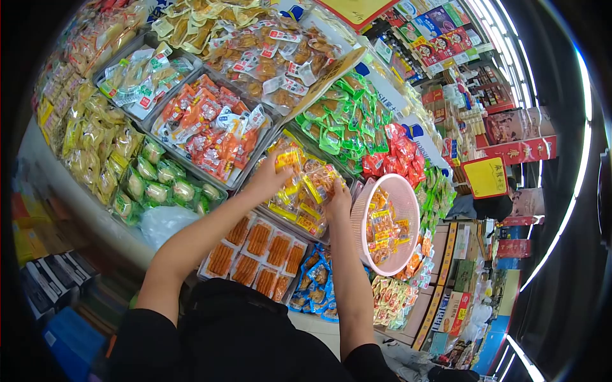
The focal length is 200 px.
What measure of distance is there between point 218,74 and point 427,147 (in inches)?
32.00

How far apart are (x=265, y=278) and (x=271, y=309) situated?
154mm

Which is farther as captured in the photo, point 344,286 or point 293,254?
point 293,254

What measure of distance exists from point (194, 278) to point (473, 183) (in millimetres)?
1163

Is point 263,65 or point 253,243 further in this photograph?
point 253,243

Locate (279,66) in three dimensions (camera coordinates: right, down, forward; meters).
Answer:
(-0.090, -0.350, 0.425)

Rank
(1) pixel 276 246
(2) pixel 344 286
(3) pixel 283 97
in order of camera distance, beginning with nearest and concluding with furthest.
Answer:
(2) pixel 344 286, (3) pixel 283 97, (1) pixel 276 246

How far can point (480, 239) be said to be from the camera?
10.482ft

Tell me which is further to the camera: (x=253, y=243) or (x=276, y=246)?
(x=276, y=246)

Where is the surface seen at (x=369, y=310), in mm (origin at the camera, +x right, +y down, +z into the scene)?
(116, 234, 352)

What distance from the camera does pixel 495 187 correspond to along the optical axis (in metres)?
0.644

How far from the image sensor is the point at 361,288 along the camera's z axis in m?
0.372

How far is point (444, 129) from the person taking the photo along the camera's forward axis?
2.150 meters

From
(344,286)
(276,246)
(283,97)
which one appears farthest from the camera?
(276,246)

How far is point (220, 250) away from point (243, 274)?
0.092 metres

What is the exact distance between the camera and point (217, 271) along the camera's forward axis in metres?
0.455

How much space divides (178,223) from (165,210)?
0.163 feet

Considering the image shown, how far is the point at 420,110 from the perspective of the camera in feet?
3.128

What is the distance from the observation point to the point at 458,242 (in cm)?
164.5

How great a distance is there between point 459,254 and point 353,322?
1875mm

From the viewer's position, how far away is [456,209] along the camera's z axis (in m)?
2.362

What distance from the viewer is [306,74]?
1.519ft

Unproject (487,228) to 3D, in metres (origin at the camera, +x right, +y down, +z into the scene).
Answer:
(3.822, 0.654, 3.000)
